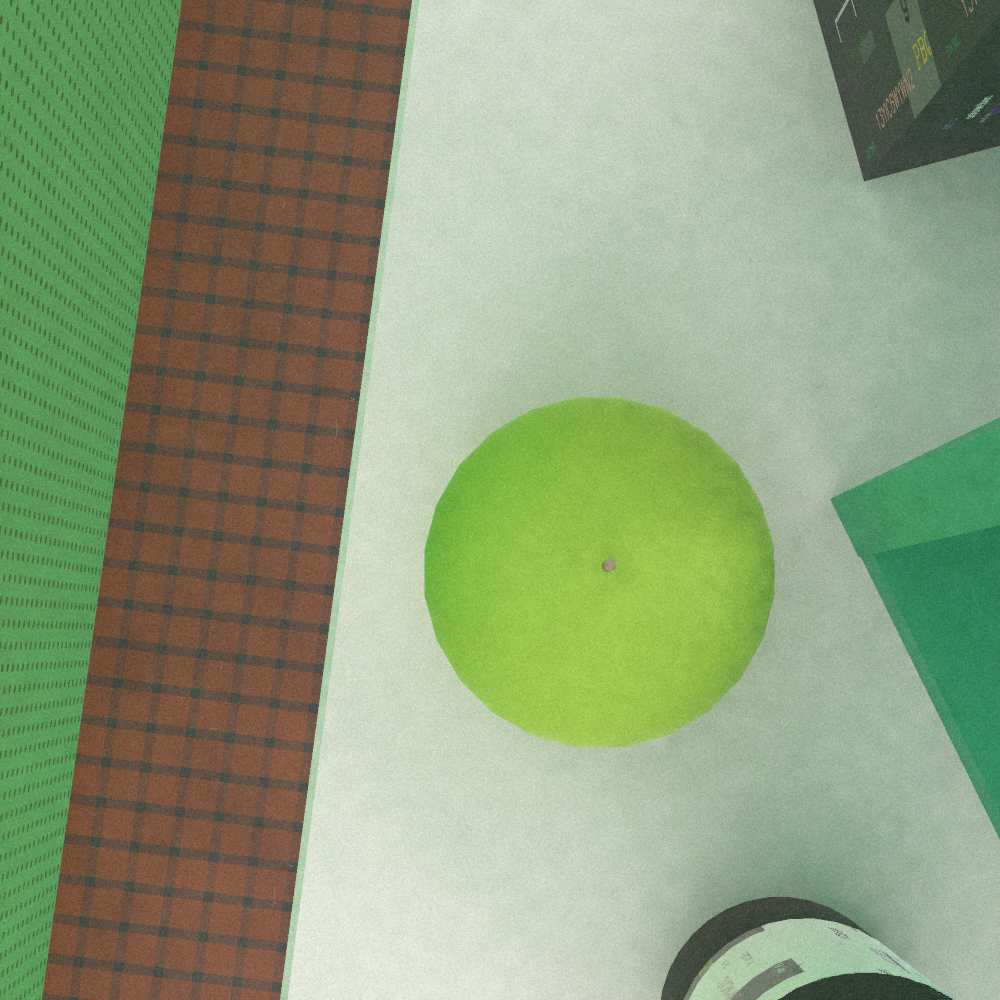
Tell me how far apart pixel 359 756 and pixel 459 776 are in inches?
0.99

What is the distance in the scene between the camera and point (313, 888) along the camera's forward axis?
1.646ft

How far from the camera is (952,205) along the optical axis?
51.4cm

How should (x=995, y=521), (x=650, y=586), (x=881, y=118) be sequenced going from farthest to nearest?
(x=881, y=118) → (x=650, y=586) → (x=995, y=521)

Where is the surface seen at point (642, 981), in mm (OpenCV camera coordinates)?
(35, 118, 501)

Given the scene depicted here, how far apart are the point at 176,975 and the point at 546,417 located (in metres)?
0.897

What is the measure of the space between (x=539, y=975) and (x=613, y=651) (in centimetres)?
10.8

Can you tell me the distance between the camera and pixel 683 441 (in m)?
0.450

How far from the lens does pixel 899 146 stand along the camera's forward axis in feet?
1.574

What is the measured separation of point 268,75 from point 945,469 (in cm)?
98.8

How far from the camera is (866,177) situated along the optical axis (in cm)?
51.0

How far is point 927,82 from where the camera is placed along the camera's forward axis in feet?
1.427

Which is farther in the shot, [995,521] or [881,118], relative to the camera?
[881,118]

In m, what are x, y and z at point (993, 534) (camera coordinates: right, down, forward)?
(0.119, 0.008, 0.492)

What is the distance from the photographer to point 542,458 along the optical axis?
17.46 inches

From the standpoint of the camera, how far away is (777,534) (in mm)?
508

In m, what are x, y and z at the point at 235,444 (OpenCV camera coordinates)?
(-0.168, -0.035, 1.291)

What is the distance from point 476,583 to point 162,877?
88.3 centimetres

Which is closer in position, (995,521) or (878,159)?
(995,521)

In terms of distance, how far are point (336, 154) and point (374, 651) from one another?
0.843 metres

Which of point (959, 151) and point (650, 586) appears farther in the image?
point (959, 151)

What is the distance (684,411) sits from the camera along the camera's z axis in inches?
20.09

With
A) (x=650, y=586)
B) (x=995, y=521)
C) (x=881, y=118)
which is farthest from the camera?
(x=881, y=118)
